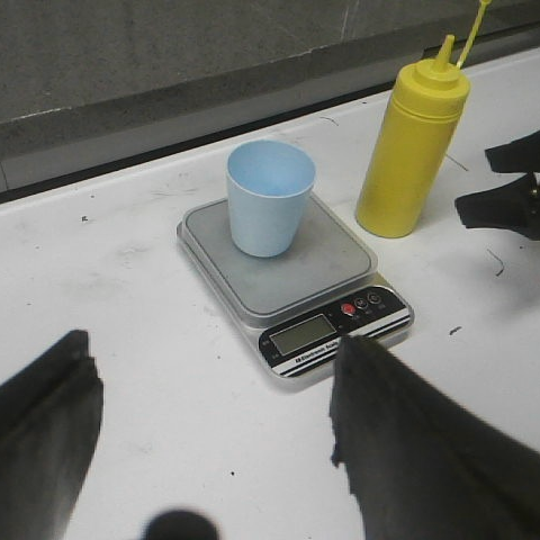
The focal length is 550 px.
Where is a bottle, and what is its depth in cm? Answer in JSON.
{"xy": [431, 89], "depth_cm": 44.7}
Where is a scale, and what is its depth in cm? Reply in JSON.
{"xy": [294, 300], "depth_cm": 46.2}
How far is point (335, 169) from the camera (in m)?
0.654
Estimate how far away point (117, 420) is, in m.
0.418
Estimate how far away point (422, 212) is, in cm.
60.3
